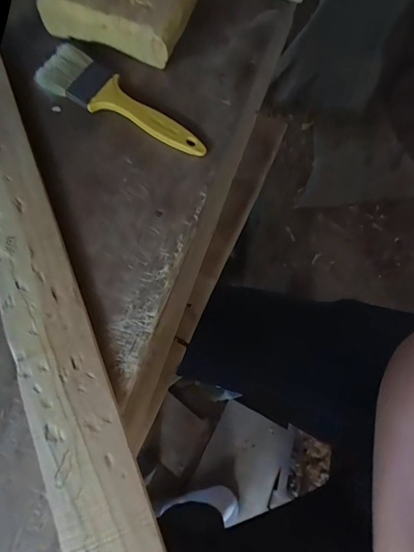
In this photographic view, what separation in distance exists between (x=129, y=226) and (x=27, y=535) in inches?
9.37

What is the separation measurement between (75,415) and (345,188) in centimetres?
104.0

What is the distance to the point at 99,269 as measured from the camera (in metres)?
0.321

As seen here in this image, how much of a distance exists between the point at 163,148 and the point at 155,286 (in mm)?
128

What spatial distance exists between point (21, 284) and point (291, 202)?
0.955m

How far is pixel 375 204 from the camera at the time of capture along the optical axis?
3.572 feet

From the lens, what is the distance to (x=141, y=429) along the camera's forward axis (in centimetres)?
35.8

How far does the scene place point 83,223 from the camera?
1.096 ft

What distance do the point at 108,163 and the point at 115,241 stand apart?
0.079 metres

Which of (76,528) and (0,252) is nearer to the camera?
(76,528)

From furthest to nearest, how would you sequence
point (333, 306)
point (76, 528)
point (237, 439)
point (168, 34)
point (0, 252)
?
point (237, 439) > point (333, 306) > point (168, 34) > point (0, 252) > point (76, 528)

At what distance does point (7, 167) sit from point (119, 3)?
0.600 feet

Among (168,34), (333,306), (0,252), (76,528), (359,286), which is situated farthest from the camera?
(359,286)

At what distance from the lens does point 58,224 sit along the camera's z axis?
32.8cm

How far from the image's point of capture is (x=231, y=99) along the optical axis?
367 millimetres

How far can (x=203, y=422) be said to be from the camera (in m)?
0.982

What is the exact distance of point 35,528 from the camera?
0.269 meters

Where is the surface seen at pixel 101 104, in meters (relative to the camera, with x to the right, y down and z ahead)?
(-0.097, -0.157, 0.356)

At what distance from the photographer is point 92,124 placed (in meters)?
0.365

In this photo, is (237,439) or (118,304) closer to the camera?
(118,304)

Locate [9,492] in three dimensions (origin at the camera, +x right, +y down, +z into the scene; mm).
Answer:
(-141, 155, 278)

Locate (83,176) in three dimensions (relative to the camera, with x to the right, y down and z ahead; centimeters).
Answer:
(-11.2, -9.0, 35.0)

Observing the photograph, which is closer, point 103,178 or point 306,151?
point 103,178
